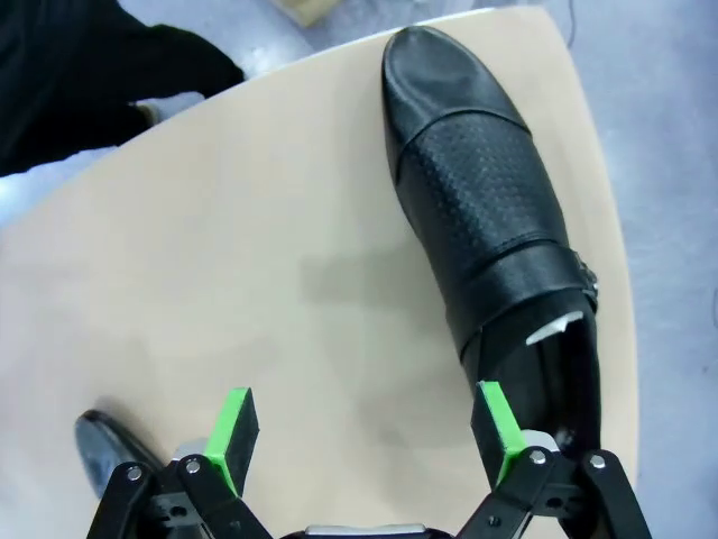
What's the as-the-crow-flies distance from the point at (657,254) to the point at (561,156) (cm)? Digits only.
123.2

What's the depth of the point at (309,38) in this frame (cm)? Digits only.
106.9

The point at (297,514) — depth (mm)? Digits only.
298

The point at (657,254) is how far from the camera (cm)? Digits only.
111.0

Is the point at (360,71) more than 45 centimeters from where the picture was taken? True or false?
False

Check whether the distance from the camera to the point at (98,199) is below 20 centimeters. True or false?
False

